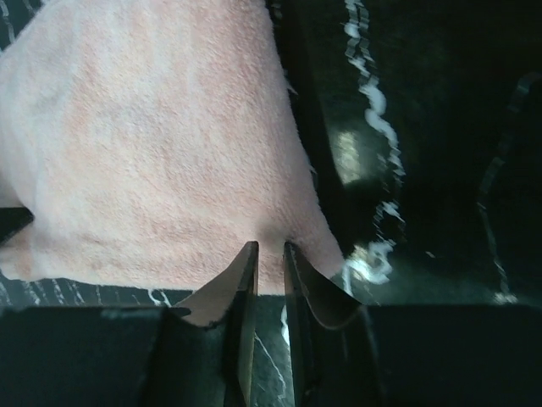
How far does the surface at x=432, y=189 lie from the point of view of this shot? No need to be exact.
About 13cm.
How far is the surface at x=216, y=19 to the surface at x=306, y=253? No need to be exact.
About 11cm.
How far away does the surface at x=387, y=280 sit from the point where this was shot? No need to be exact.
About 15cm.
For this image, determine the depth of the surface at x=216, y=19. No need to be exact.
About 14cm.
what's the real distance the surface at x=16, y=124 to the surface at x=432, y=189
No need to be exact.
About 28cm.
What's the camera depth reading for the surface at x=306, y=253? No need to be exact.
About 15cm.
